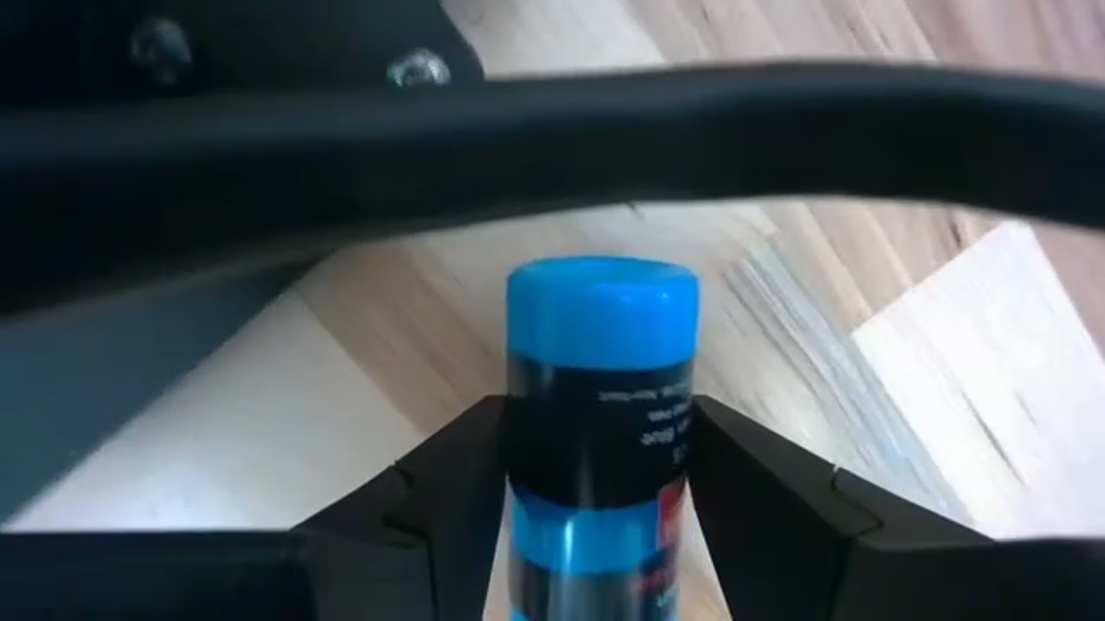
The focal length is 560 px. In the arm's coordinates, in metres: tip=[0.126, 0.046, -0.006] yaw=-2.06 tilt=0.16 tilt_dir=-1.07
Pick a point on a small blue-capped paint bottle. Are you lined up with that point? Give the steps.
Small blue-capped paint bottle: at (599, 414)
Spot straight below the gripper: (607, 413)
Gap right in the image ≈ -0.005 m
Gap up in the image ≈ 0.009 m
Image right, in the arm's axes = (cos(yaw), sin(yaw)) = (cos(-2.06), sin(-2.06)) = (-0.470, -0.883)
Image up, in the arm's axes = (-sin(yaw), cos(yaw)) = (0.883, -0.470)
Move = gap right × image right + gap up × image up = -0.005 × (-0.470, -0.883) + 0.009 × (0.883, -0.470) = (0.010, 0.000) m
New position = tip + move = (0.126, 0.046) + (0.010, 0.000) = (0.136, 0.046) m
Distance to move = √(0.010² + 0.000²) = 0.010 m
Lined up (within 0.02 m)? 0.010 < 0.02, so yes
